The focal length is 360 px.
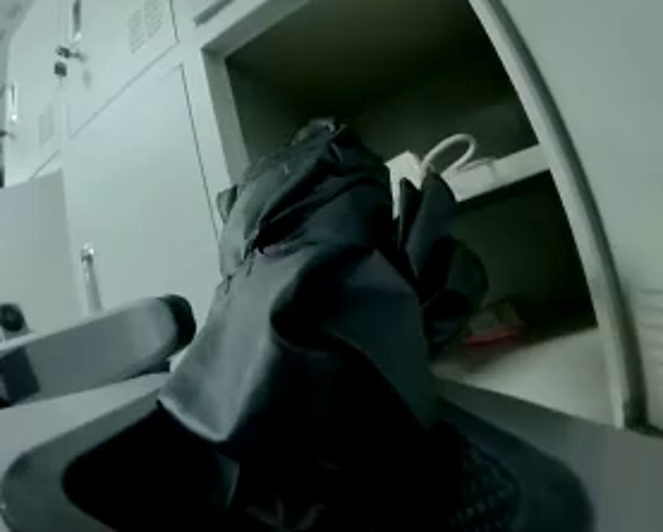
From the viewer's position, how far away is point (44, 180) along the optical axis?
1.448 ft

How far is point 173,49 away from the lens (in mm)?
328

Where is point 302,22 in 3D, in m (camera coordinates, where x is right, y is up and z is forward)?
(-0.026, 0.250, 0.318)

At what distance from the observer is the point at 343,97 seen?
57.8cm

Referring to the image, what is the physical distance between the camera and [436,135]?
61.3cm

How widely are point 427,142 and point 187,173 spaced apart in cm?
45.2

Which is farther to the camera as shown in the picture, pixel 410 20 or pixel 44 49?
pixel 44 49

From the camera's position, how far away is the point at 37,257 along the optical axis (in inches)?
17.13

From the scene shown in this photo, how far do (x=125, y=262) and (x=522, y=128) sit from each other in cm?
63.5

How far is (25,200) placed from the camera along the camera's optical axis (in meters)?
0.44

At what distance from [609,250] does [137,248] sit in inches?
16.73

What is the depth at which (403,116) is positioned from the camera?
2.068 ft

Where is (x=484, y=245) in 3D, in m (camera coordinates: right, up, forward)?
(0.266, 0.029, 0.613)

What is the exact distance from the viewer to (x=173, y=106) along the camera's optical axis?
333mm

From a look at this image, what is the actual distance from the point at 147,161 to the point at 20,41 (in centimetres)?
65.6

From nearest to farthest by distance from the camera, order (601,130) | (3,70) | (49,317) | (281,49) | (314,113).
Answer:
(601,130) < (281,49) < (49,317) < (314,113) < (3,70)

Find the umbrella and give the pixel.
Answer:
[307, 300]

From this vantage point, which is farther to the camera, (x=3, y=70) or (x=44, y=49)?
(x=3, y=70)
